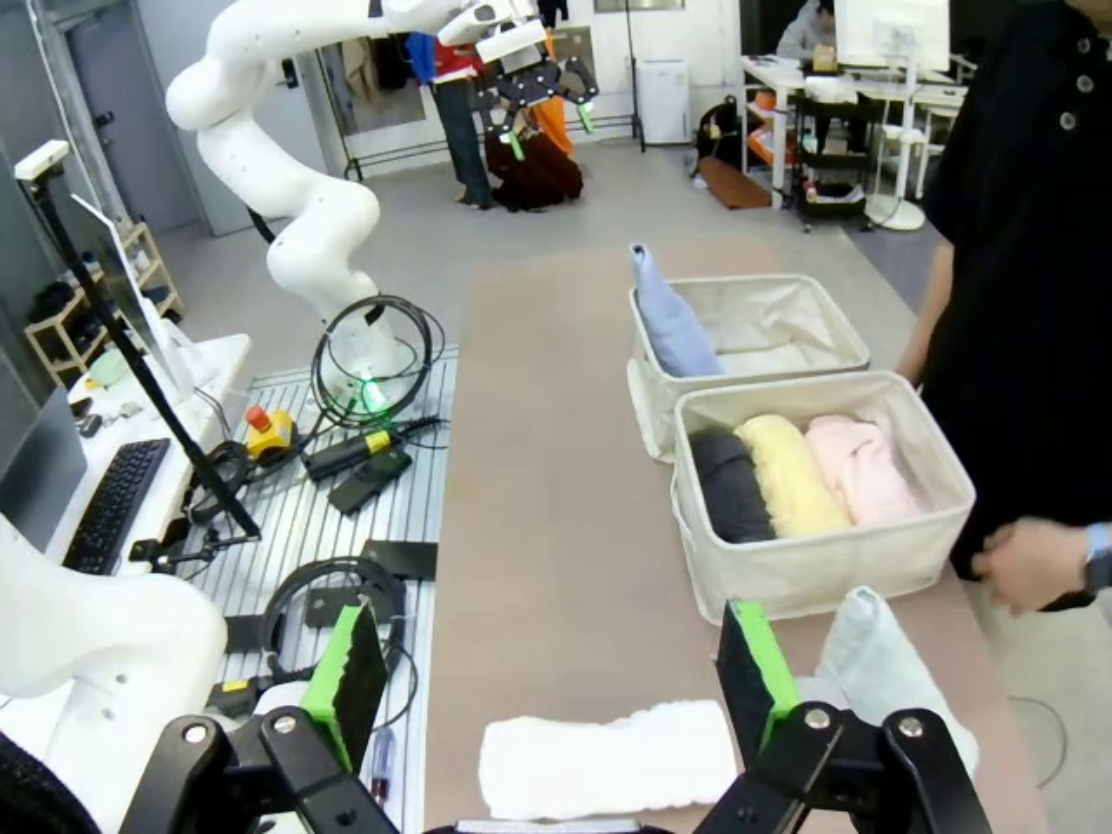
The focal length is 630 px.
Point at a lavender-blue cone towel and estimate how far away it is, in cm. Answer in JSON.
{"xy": [669, 320], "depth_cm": 78.9}
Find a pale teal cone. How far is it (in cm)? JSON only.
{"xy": [876, 669], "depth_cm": 40.6}
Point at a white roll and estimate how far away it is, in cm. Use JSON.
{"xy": [608, 761], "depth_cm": 47.1}
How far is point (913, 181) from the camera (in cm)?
307.7
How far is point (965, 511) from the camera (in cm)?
51.3
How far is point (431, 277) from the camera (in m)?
3.066
